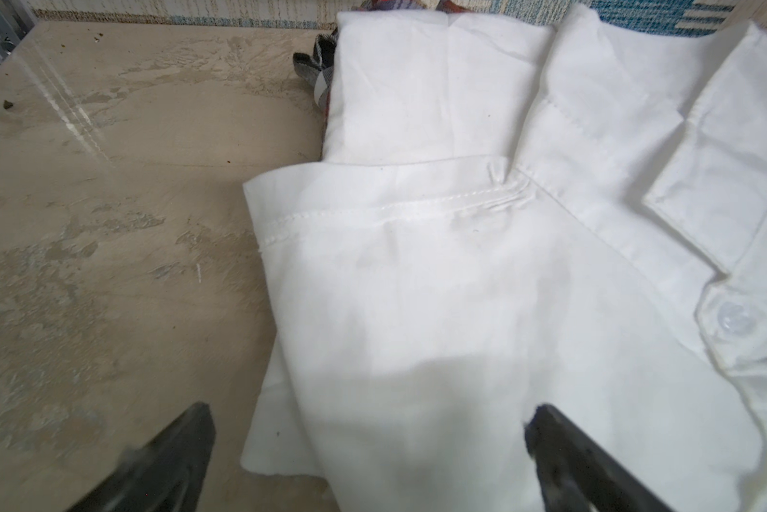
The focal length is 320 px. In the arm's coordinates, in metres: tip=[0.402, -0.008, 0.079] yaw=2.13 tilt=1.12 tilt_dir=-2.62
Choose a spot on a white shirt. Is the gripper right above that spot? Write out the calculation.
White shirt: pixel (601, 259)
Spot straight below the gripper: (376, 432)
Gap right in the image ≈ 0.089 m
Gap up in the image ≈ 0.055 m
Image right, in the arm's axes = (cos(yaw), sin(yaw)) = (cos(2.13), sin(2.13)) = (-0.531, 0.848)
Image up, in the arm's axes = (-sin(yaw), cos(yaw)) = (-0.848, -0.531)
Move = gap right · image right + gap up · image up = 0.089 · (-0.531, 0.848) + 0.055 · (-0.848, -0.531) = (-0.094, 0.046) m
Goal = tip + move = (0.402, -0.008) + (-0.094, 0.046) = (0.308, 0.038) m
Distance to move = √((-0.094)² + 0.046²) = 0.105 m
Lined up (within 0.02 m)? 0.105 ≥ 0.02, so no
